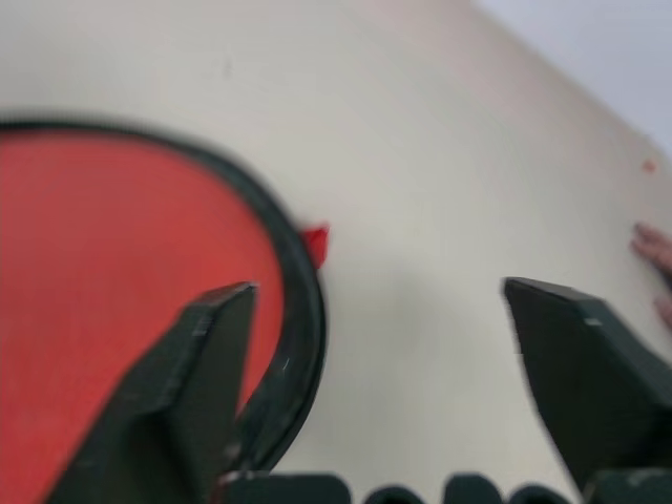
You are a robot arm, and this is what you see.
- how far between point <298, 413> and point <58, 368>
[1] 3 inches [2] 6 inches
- 1
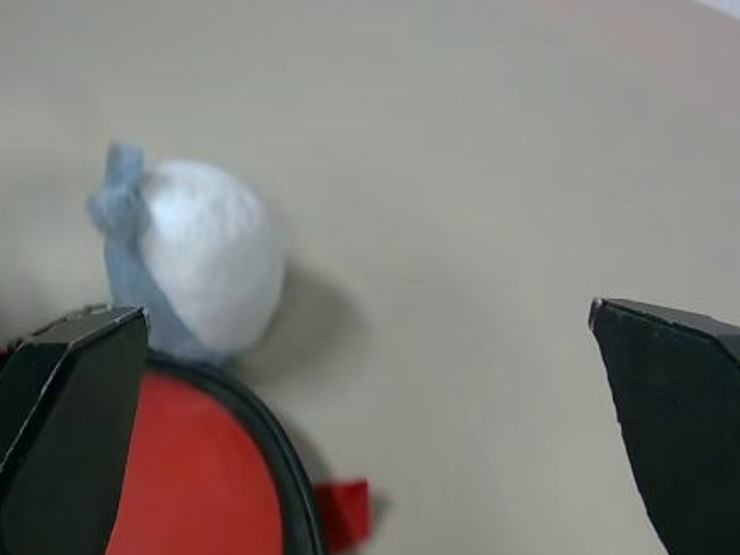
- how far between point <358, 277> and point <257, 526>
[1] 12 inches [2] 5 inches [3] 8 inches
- 2
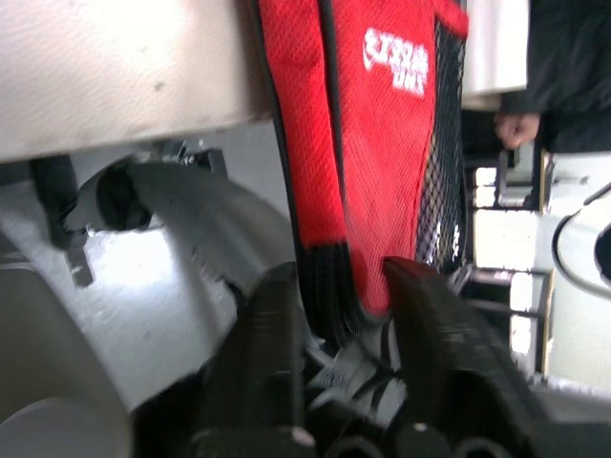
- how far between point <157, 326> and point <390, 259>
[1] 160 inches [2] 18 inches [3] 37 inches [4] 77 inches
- 3
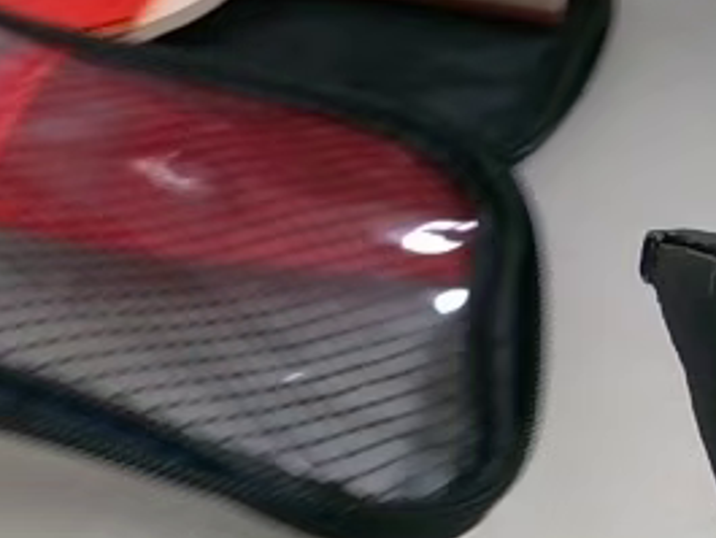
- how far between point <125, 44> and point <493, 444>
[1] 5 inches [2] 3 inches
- 1
